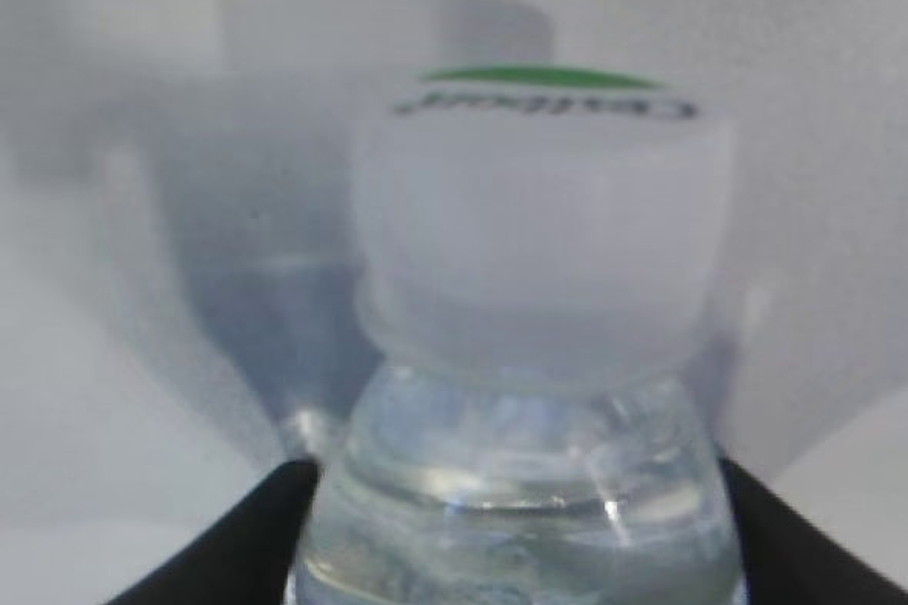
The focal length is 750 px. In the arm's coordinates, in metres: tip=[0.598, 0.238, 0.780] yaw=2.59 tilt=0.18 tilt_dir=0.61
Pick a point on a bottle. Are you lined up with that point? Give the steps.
Bottle: at (514, 322)
Going straight down, the gripper lands at: (509, 493)
Gap right in the image ≈ 0.000 m
Gap up in the image ≈ 0.036 m
Image right, in the arm's axes = (cos(yaw), sin(yaw)) = (cos(2.59), sin(2.59)) = (-0.852, 0.524)
Image up, in the arm's axes = (-sin(yaw), cos(yaw)) = (-0.524, -0.852)
Move = gap right · image right + gap up · image up = 0.000 · (-0.852, 0.524) + 0.036 · (-0.524, -0.852) = (-0.019, -0.031) m
Goal = tip + move = (0.598, 0.238) + (-0.019, -0.031) = (0.579, 0.207) m
Distance to move = √((-0.019)² + (-0.031)²) = 0.036 m
Lined up (within 0.02 m)? 0.036 ≥ 0.02, so no
